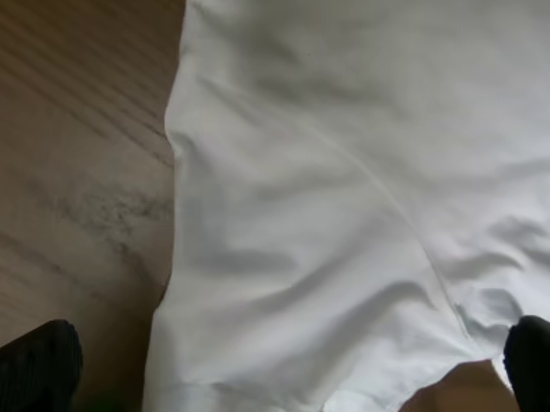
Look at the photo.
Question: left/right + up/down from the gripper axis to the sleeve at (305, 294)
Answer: right 0.6 cm and down 8.8 cm

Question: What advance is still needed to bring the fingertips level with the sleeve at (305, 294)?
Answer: 12.0 cm

